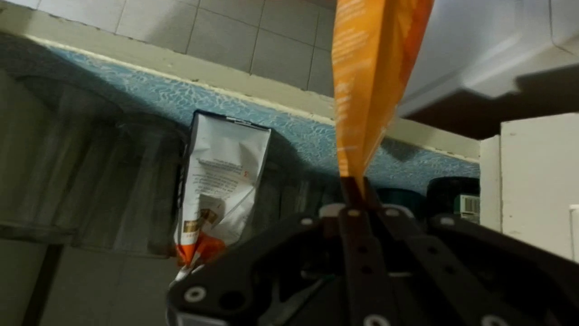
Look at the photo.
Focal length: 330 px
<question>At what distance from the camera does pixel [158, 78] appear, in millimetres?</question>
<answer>250 millimetres.</answer>
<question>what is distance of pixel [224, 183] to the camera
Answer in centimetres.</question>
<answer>28.5 centimetres.</answer>
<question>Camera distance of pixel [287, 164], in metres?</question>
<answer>0.436 metres.</answer>
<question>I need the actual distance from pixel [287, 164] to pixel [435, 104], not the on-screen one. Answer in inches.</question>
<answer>8.1 inches.</answer>
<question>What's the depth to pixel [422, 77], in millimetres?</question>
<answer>452 millimetres.</answer>
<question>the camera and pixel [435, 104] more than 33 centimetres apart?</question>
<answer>Yes.</answer>
